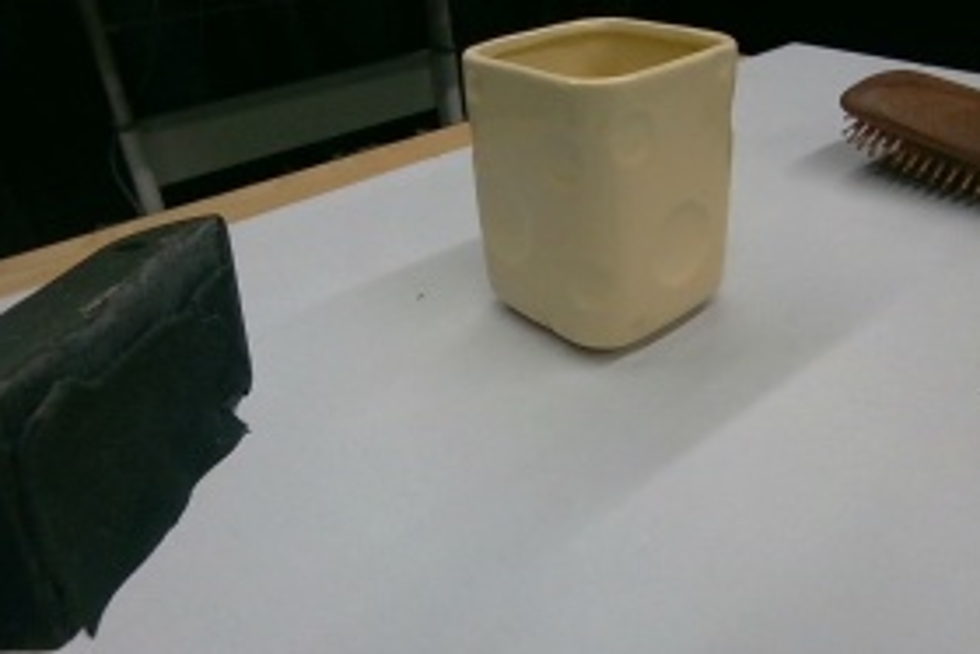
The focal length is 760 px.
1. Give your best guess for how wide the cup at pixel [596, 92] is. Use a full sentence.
To grasp the cup at pixel [596, 92], the gripper must open about 9.7 centimetres.
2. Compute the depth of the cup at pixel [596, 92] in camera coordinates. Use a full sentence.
Seen from the camera, the cup at pixel [596, 92] lies at a depth of 24.0 centimetres.
